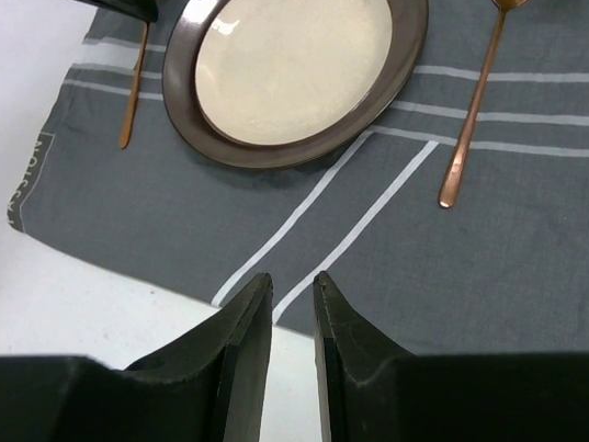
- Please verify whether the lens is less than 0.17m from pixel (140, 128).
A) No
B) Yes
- A
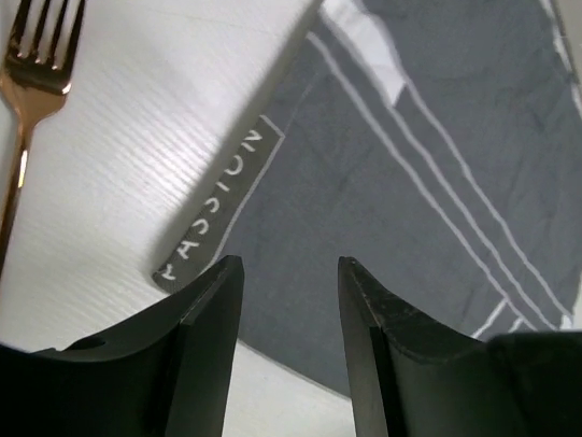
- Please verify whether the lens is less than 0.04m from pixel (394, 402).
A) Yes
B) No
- B
